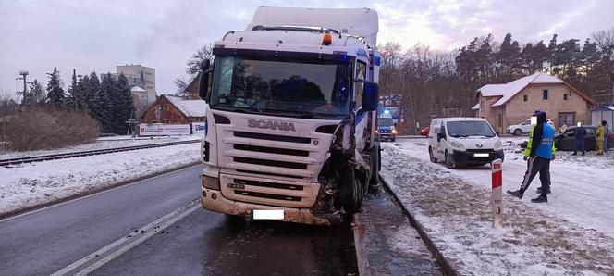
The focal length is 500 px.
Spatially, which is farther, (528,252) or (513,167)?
(513,167)

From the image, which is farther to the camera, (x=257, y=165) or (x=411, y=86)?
(x=411, y=86)

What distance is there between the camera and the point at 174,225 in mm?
8078

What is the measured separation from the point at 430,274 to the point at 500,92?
200ft

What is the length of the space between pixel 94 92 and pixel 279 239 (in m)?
77.7

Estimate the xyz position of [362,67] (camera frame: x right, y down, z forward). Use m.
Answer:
(0.87, -1.11, 7.86)

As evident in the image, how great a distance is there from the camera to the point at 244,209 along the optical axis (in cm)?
697

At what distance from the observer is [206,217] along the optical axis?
28.8ft

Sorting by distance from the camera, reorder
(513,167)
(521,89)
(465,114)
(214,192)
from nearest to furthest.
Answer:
(214,192) < (513,167) < (521,89) < (465,114)

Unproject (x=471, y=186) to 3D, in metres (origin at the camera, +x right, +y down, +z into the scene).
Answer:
(3.86, 1.14, 11.74)

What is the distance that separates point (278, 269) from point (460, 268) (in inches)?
80.0

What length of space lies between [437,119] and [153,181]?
432 inches

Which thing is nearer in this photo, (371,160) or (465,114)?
(371,160)

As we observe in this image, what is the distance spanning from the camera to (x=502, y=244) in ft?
20.9

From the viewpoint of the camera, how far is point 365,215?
914 centimetres

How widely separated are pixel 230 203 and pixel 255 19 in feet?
16.2

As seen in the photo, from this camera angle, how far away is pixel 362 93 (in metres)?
7.55

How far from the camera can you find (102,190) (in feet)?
44.0

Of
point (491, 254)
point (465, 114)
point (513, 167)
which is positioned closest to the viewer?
point (491, 254)

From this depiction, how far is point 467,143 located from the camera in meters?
16.2

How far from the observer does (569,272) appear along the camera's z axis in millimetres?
5219

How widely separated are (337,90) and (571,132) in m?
21.7

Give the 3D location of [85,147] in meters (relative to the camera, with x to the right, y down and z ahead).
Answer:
(-17.62, 0.77, 39.69)
